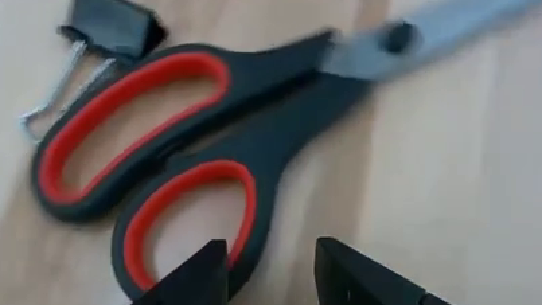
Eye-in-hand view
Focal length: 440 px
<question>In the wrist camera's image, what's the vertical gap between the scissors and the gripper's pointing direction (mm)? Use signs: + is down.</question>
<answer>-39</answer>
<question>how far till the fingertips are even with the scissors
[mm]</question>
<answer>39</answer>
